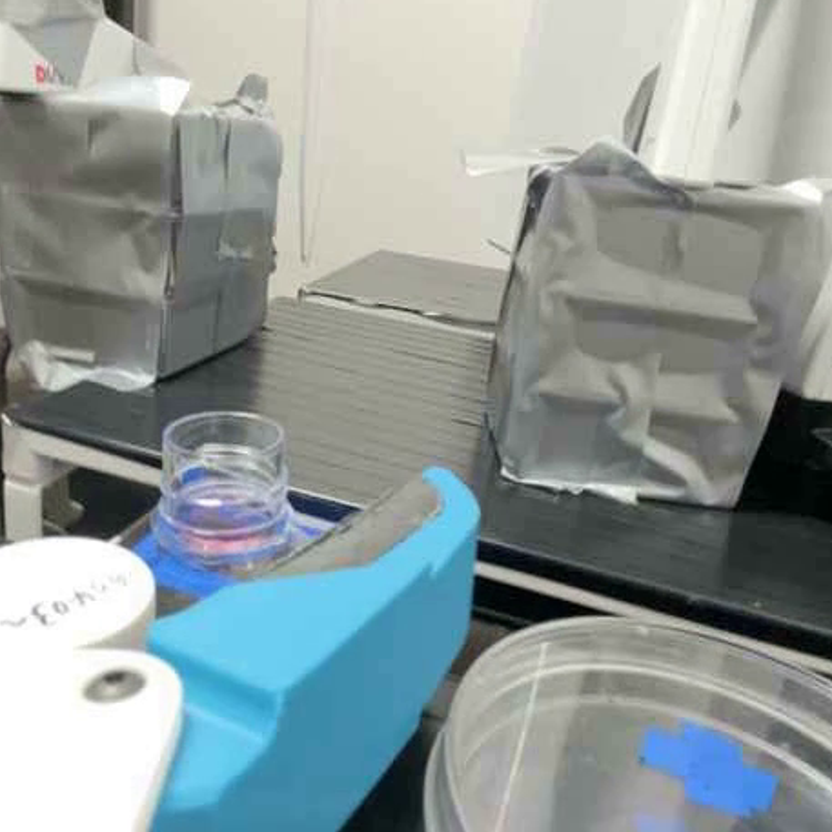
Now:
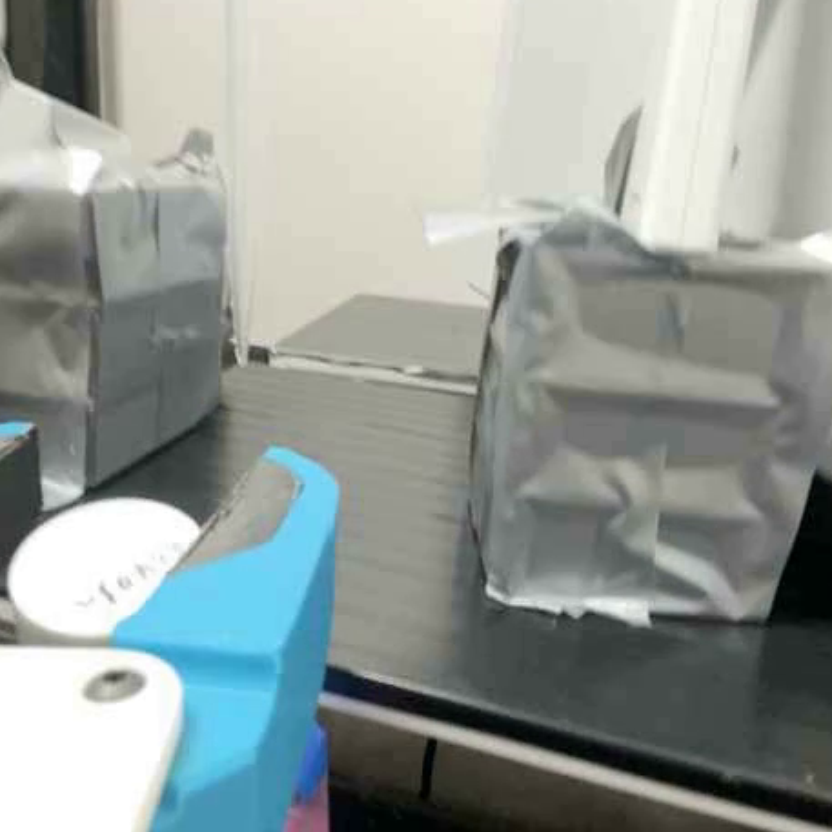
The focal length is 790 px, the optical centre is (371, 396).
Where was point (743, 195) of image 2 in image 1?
[743, 153]
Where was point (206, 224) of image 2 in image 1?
[265, 158]
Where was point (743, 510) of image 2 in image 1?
[721, 411]
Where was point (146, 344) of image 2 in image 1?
[212, 258]
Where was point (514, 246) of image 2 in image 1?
[544, 176]
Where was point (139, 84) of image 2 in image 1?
[171, 40]
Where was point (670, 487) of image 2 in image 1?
[662, 388]
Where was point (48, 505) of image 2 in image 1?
[122, 389]
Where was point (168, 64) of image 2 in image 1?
[201, 21]
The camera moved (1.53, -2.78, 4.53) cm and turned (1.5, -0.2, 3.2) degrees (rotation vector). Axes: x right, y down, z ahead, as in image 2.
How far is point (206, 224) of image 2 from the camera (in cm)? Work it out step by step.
In image 1: (265, 158)
Lens distortion: small
With the camera's turn undone = (265, 158) rotated by (-1.5, 0.2, -3.2) degrees = (256, 187)
Shift in x = 256 − 206 = 50 px
Pixels from centre = 256 − 371 = -115 px
Depth = (focal length × move right − pixels from centre × move ahead) / shift = (790 × 1.53 − (-115) × 4.53) / 50 = (1208.7 − (-520.95)) / 50 = 1729.65 / 50 = 34.6 cm
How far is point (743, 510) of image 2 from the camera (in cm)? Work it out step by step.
In image 1: (721, 411)
Lens distortion: small
With the camera's turn undone = (721, 411) rotated by (-1.5, 0.2, -3.2) degrees = (725, 412)
Shift in y = 412 − 510 = -98 px
Pixels from centre = 412 − 396 = 16 px
Depth = (focal length × move down − pixels from centre × move ahead) / shift = (790 × (-2.78) − 16 × 4.53) / (-98) = (-2196.2 − 72.48) / (-98) = -2268.68 / (-98) = 23.1 cm
